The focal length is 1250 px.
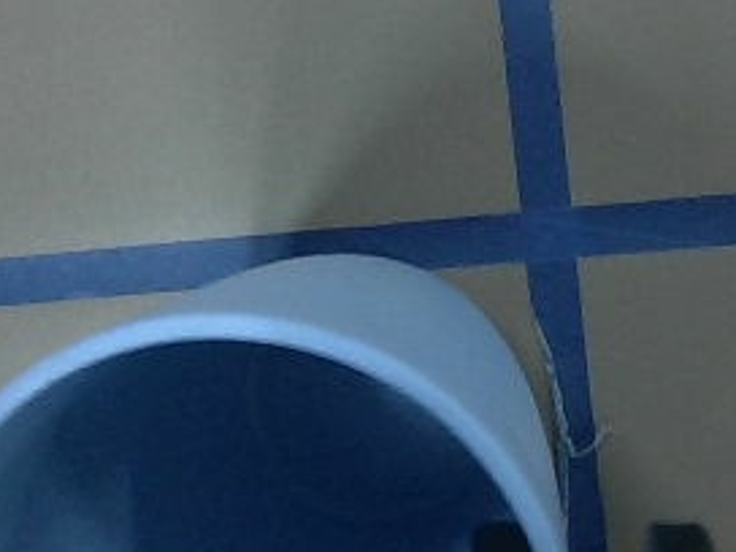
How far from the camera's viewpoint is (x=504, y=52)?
239 mm

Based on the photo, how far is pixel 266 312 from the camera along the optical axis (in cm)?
16.8

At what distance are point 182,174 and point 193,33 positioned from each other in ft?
0.093

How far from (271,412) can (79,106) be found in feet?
0.239

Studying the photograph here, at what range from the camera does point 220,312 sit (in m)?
0.165

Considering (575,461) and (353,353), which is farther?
(575,461)

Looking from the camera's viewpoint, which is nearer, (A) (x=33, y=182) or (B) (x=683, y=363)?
(B) (x=683, y=363)

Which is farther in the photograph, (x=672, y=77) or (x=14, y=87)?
(x=14, y=87)

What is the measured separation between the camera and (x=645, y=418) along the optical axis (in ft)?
0.806

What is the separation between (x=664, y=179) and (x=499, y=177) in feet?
0.105

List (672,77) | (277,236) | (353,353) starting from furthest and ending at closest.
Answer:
(277,236) → (672,77) → (353,353)

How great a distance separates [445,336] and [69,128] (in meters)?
0.106

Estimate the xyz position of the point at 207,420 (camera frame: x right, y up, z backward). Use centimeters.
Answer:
(-3.0, -2.7, -24.2)

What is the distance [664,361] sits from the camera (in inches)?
9.57

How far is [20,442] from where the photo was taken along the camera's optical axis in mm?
182

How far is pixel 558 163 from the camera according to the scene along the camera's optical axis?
241 mm

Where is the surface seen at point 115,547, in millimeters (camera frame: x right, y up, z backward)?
(-39, -42, -207)

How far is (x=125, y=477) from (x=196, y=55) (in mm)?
85

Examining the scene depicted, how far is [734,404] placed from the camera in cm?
24.2

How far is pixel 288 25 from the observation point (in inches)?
9.71

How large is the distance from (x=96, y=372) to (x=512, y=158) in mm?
91

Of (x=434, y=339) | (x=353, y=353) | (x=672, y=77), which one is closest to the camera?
(x=353, y=353)

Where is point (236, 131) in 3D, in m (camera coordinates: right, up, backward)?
(-0.026, 0.029, -0.253)
